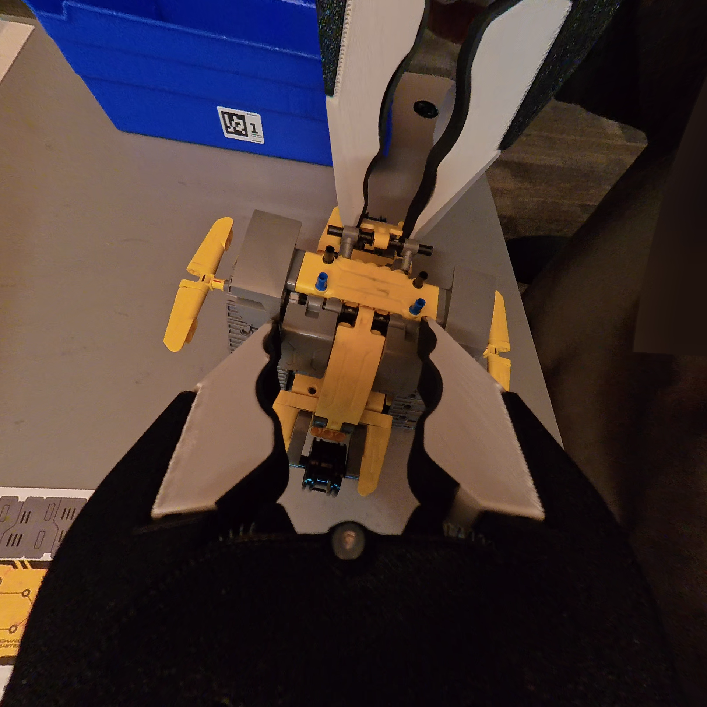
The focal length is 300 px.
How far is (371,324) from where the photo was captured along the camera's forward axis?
14.9 cm

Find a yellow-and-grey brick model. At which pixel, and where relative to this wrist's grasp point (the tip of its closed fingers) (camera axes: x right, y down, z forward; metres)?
(359, 291), offset (0.003, -0.017, -0.004)

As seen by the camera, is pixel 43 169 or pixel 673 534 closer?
pixel 673 534

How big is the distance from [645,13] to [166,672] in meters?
0.411

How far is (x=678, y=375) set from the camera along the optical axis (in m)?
0.197

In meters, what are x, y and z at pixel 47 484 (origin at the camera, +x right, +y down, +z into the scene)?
(-0.208, 0.089, 0.202)

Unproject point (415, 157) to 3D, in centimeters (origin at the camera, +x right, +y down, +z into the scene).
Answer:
(7.6, -24.1, 36.5)

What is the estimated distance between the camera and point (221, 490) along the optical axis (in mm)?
64

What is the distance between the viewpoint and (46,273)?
0.250 meters

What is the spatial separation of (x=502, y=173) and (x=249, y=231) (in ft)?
5.846

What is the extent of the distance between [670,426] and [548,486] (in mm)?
214

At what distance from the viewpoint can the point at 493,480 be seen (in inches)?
2.62

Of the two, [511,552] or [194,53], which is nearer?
[511,552]

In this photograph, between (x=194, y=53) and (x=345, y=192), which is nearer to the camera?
(x=345, y=192)

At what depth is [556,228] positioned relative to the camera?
1.403 meters

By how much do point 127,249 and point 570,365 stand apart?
1.367 feet

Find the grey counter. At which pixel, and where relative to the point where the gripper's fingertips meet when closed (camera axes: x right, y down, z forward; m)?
[95,237], offset (-0.233, -0.091, 0.116)

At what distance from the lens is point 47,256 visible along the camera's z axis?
0.839 ft

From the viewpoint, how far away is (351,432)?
173 mm
